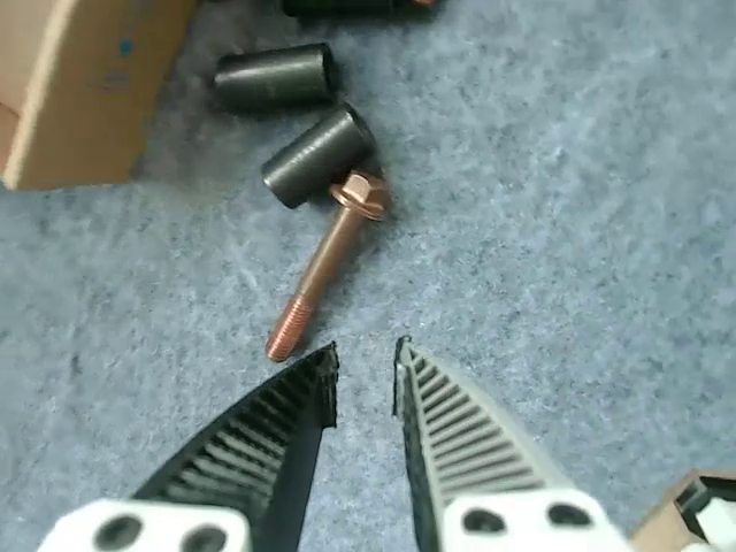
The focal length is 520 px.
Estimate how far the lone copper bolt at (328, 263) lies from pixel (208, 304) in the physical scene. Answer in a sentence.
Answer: Measured in 3D, the distance from pixel (208, 304) to the lone copper bolt at (328, 263) is 5.3cm.
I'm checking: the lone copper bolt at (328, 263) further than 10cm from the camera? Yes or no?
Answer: Yes.
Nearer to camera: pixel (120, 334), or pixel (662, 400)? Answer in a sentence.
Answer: Looking at pixel (120, 334) and pixel (662, 400), the camera sits closer to pixel (662, 400).
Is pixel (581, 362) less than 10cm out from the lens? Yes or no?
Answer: No.
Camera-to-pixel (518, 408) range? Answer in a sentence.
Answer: From the viewpoint of this photo, pixel (518, 408) is 17.8cm away.
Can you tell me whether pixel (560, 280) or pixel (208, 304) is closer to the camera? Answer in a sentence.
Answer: For pixel (560, 280) versus pixel (208, 304), closer to the camera is pixel (560, 280).
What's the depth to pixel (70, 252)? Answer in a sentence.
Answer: The distance between the lens and pixel (70, 252) is 20.3cm.
